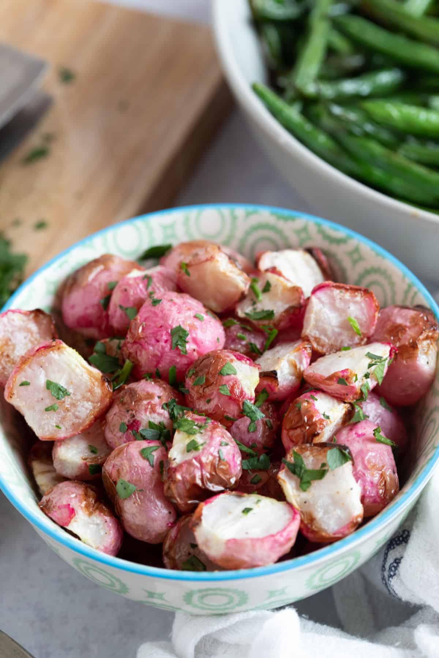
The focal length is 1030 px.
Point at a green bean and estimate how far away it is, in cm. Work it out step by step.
Pixel: (332, 148)
Edge pixels: (252, 86), (424, 202)
Span in pixels = sqrt((424 - 252)^2 + (202 - 86)^2) = 207 px
Physical span ≈ 9.2 cm
Depth = focal length * physical span / span in pixels = 1030 * 9.2 / 207 = 45.8 cm
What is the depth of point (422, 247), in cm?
41.9
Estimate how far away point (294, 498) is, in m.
0.292
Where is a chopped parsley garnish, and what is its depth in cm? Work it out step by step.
Pixel: (303, 471)
Edge pixels: (284, 457), (322, 479)
Span in pixels = sqrt((322 - 284)^2 + (479 - 457)^2) = 44 px
Physical span ≈ 1.3 cm
Depth = focal length * physical span / span in pixels = 1030 * 1.3 / 44 = 30.4 cm
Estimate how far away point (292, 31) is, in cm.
52.7
